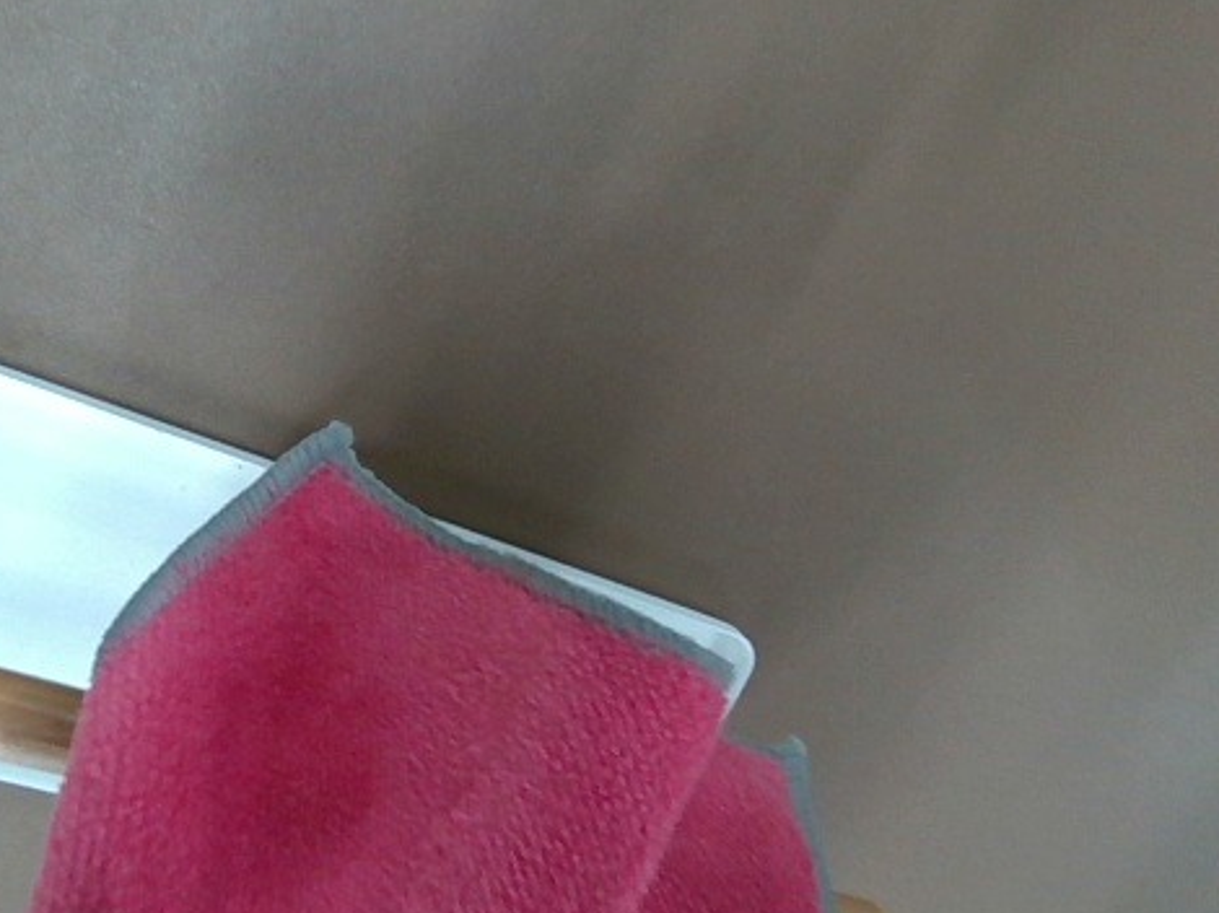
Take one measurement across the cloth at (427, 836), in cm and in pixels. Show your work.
Real span ≈ 13.6 cm
Edge pixels: (67, 774), (821, 905)
Span in the image = √((821 − 67)² + (905 − 774)²) = 765 px
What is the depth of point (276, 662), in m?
0.170
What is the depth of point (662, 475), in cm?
28.4
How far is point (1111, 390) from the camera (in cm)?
30.4
